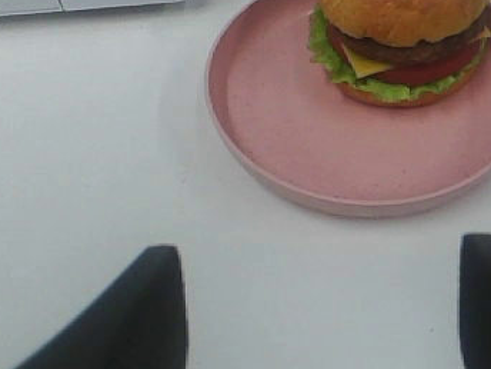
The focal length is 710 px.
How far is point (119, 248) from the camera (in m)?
0.413
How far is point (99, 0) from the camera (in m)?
0.523
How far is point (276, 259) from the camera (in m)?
0.402
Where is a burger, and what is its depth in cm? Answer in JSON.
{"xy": [400, 35], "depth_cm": 41.7}
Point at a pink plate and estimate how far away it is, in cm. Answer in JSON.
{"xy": [340, 156], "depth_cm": 44.0}
